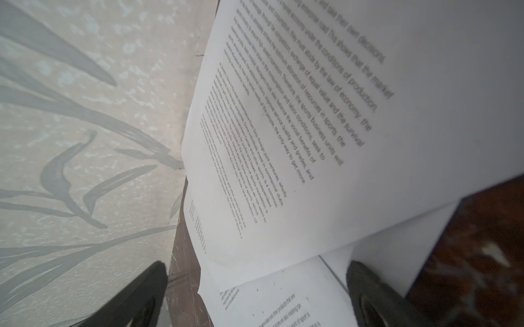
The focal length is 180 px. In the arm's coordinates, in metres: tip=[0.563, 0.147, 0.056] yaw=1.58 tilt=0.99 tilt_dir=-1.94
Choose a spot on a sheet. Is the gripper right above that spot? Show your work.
Sheet: pixel (355, 118)
Spot straight below the gripper: (304, 243)
Offset right in the picture ≈ 0.026 m
Offset up in the picture ≈ 0.071 m
Picture right, in the arm's axes = (cos(yaw), sin(yaw)) = (cos(1.58), sin(1.58)) = (-0.009, 1.000)
Picture up, in the arm's axes = (-sin(yaw), cos(yaw)) = (-1.000, -0.009)
Move = offset right × picture right + offset up × picture up = 0.026 × (-0.009, 1.000) + 0.071 × (-1.000, -0.009) = (-0.071, 0.025) m
Target = tip + move = (0.563, 0.147) + (-0.071, 0.025) = (0.492, 0.172) m
Length of the move = √((-0.071)² + 0.025²) = 0.075 m
Lined up (within 0.02 m)? 0.075 ≥ 0.02, so no
